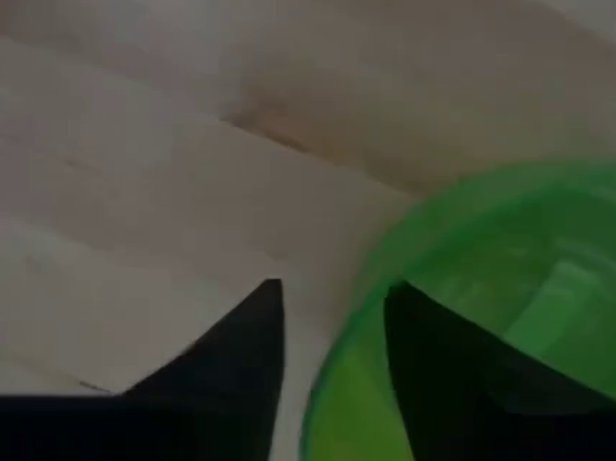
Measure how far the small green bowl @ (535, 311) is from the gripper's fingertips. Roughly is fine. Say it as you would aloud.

five centimetres

